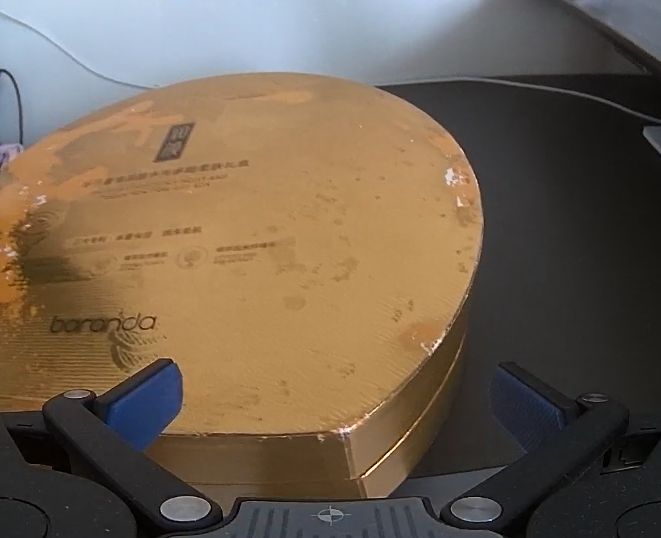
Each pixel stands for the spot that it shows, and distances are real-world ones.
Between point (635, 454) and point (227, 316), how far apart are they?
0.162 m

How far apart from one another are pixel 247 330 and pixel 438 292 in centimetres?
7.9

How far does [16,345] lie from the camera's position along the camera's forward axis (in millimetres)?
202

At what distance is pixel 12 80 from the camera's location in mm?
543

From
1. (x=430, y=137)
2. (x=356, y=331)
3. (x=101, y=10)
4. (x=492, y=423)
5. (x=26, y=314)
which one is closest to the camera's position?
(x=356, y=331)

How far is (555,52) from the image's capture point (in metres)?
0.524

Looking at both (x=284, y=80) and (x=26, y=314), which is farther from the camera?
(x=284, y=80)

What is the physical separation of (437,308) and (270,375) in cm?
7.0

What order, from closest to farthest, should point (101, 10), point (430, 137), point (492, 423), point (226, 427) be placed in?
point (226, 427) < point (492, 423) < point (430, 137) < point (101, 10)

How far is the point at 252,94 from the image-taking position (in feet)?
1.156

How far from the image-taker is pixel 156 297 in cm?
21.5

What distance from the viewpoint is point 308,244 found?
22.8 centimetres

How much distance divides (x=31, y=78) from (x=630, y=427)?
0.726 meters

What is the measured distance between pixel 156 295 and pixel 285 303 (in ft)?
0.203

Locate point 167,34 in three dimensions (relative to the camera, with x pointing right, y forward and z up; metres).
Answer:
(-0.199, 0.525, 0.282)

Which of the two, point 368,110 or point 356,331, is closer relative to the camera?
point 356,331

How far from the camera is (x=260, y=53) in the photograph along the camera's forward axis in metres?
0.546

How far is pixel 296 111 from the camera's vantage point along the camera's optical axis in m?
0.325

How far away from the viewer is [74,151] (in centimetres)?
33.2

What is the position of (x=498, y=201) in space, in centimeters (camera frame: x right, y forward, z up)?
(13.5, 37.6, 5.4)

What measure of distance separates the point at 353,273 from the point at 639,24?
1.100 feet

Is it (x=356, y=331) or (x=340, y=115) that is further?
(x=340, y=115)

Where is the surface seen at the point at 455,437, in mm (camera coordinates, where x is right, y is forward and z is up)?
(65, 241, -88)
